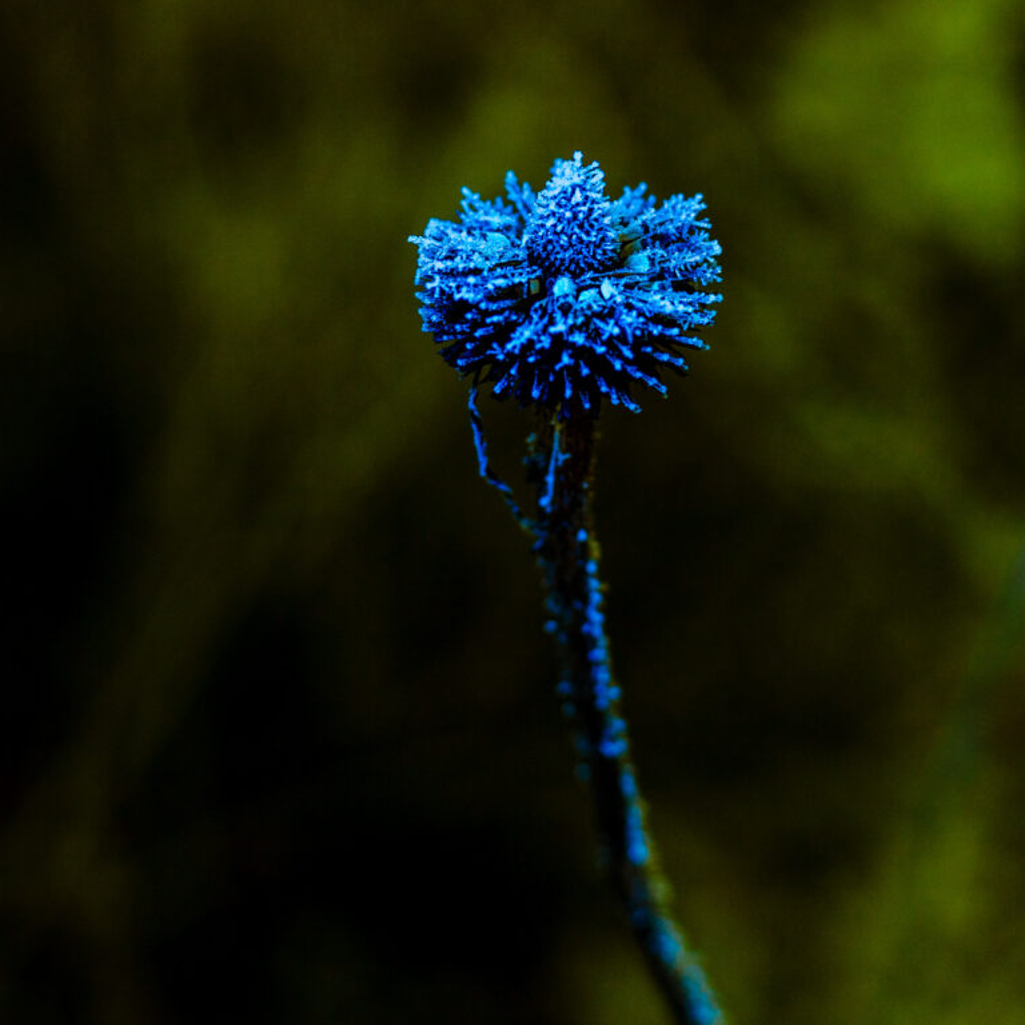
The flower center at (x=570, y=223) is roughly 0.7 cm across.
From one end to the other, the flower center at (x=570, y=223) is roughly 1.0 cm.
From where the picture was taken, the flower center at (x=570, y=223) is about 9.2 cm away.
